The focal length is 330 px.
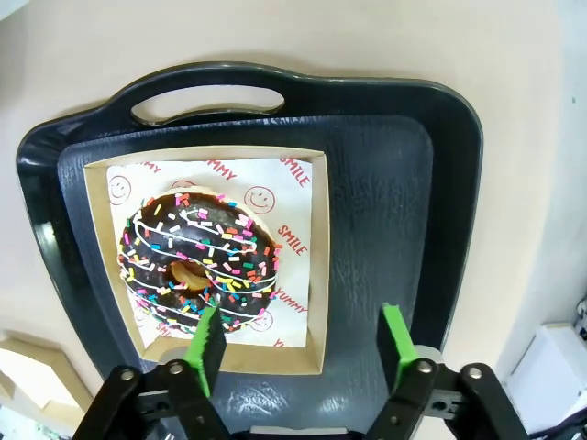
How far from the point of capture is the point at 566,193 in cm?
18.4

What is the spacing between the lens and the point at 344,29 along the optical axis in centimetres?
15.5

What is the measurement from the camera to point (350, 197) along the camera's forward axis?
19.2 cm

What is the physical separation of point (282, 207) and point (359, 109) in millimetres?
67

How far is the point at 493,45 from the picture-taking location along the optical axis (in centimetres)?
15.0

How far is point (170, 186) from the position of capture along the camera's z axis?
177 mm

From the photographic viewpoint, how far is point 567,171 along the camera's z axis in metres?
0.177

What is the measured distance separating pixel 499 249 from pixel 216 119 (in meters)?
0.206

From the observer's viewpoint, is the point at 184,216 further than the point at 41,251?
No

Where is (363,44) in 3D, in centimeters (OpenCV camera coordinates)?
(3.7, -9.8, 15.8)

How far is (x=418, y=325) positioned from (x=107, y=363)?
0.266 m

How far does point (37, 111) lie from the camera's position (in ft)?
0.585

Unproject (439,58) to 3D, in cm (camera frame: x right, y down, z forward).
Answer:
(8.1, -9.5, 15.7)

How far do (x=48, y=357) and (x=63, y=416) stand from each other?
0.149m

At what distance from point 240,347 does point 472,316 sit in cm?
18.0

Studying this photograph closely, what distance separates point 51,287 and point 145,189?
0.562 ft

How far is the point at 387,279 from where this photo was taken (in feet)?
0.702

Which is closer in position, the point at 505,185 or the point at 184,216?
the point at 184,216

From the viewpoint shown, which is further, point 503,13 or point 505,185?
point 505,185

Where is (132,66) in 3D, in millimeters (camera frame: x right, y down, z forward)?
(-96, -96, 167)

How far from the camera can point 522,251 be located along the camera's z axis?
20.5 cm
